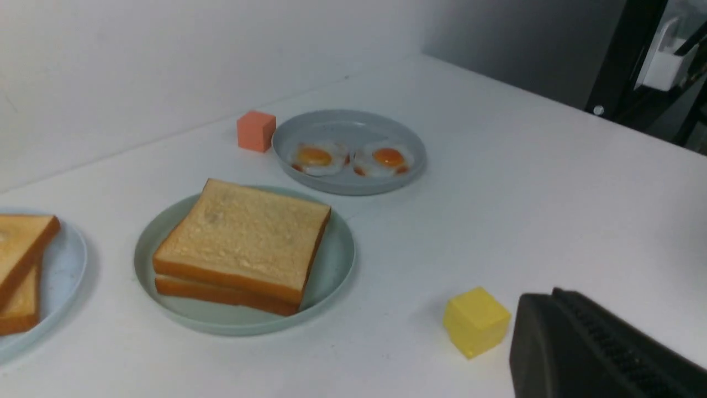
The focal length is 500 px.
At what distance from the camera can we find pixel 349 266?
0.44 m

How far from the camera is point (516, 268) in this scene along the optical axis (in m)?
0.47

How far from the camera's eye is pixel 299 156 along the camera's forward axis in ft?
1.93

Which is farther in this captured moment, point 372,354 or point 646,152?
point 646,152

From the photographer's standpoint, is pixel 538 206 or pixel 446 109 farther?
pixel 446 109

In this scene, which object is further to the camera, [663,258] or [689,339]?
[663,258]

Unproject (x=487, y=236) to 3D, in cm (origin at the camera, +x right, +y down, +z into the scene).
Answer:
(13.4, 3.2, 50.9)

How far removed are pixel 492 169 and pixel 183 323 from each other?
1.343 feet

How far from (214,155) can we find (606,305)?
444mm

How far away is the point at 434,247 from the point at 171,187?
284 millimetres

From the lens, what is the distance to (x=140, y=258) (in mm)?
422

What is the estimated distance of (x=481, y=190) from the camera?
1.906 ft

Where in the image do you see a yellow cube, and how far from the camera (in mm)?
[475,322], 367 mm

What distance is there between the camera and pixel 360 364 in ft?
1.21

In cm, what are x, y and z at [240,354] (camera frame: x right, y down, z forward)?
(-8.5, 10.9, 36.6)

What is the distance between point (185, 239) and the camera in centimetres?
39.1

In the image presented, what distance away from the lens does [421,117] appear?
730mm

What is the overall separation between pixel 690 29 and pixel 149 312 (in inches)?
37.37
